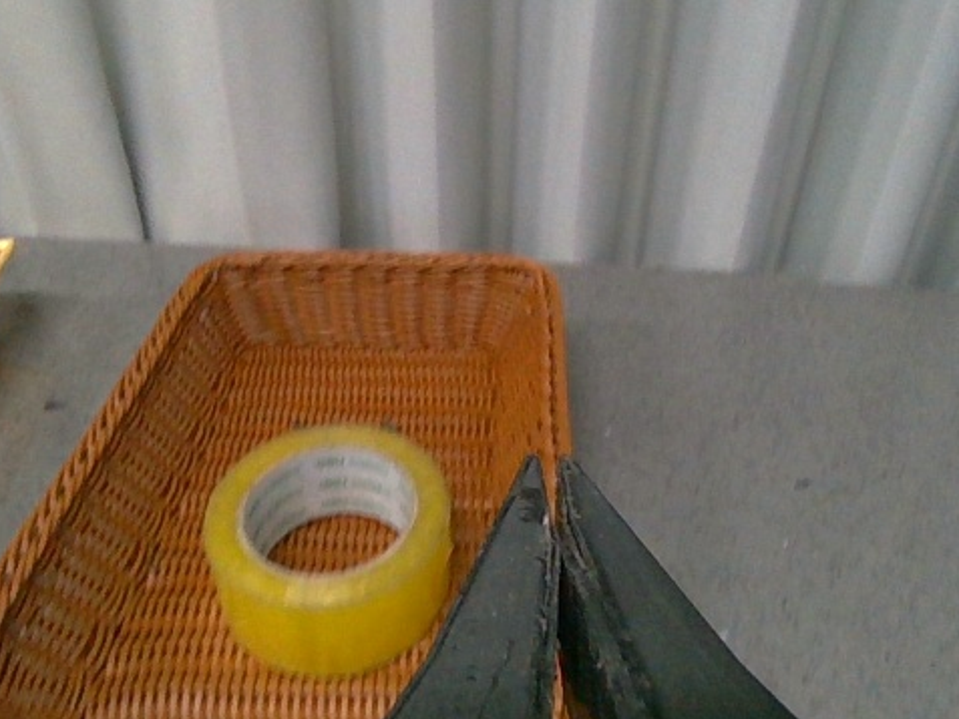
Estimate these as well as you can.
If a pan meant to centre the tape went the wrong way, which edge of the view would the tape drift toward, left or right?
left
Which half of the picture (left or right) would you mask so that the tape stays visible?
right
